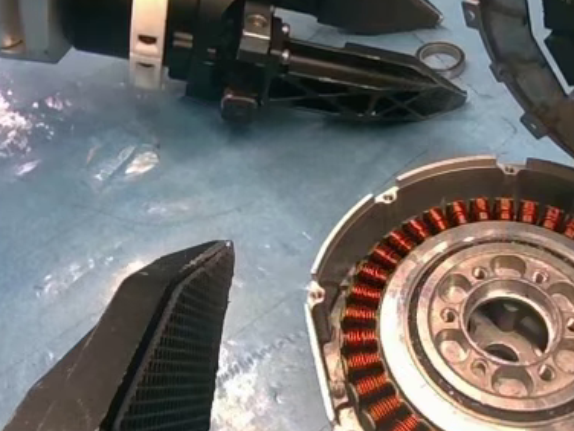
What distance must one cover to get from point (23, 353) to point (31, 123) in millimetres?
100

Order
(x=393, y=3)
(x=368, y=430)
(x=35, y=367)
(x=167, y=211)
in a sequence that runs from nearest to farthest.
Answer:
(x=368, y=430) < (x=35, y=367) < (x=167, y=211) < (x=393, y=3)

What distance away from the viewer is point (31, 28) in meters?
0.195

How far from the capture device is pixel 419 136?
0.216 meters

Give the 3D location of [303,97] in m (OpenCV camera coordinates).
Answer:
(0.006, -0.042, 0.211)

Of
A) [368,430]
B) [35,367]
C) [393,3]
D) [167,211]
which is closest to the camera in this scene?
[368,430]

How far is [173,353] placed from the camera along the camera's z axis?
0.077 meters

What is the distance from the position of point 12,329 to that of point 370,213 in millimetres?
108

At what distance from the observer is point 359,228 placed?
0.519 ft

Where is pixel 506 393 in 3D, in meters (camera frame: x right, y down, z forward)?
(0.050, 0.041, 0.134)

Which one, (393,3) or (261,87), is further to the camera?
(393,3)

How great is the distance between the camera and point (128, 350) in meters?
0.070

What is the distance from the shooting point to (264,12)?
7.72 inches

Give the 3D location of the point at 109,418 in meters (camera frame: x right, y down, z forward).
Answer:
(-0.018, 0.020, 0.063)

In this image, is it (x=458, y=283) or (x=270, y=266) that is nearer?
(x=458, y=283)

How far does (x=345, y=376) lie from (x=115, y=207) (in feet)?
0.352

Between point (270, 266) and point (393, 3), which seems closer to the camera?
point (270, 266)

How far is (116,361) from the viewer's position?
0.227 ft

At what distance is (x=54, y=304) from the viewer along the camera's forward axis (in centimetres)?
18.6

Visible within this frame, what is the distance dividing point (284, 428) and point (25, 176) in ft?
0.431

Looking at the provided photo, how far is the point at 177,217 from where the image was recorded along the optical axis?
20.3 cm

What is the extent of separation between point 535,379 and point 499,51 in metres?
0.079

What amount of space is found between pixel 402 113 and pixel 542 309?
96mm
